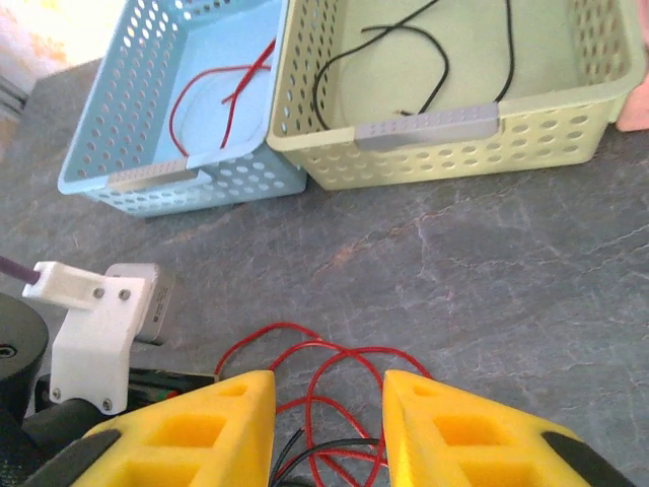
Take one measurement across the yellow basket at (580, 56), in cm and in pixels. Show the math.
True size ≈ 20.3 cm
Edges: (275, 94), (627, 94)
Size in the image = 627 − 275 = 352 px
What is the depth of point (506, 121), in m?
0.218
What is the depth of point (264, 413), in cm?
8.0
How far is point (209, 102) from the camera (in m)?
0.432
